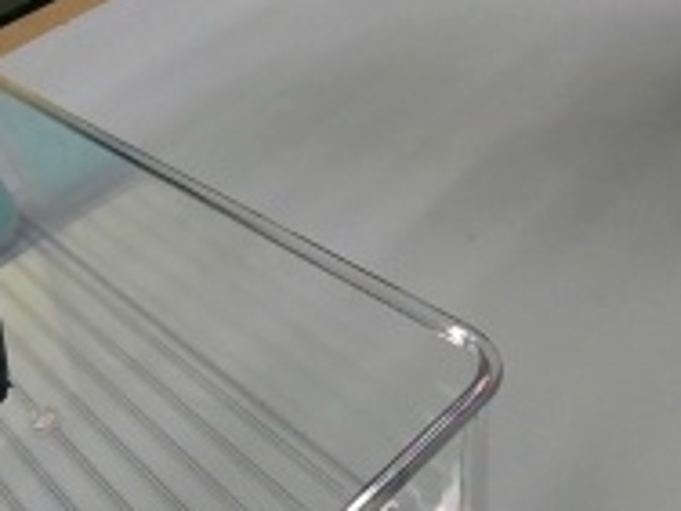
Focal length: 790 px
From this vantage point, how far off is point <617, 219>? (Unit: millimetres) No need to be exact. 262
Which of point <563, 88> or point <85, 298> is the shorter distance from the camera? point <85, 298>
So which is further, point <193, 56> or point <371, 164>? point <193, 56>
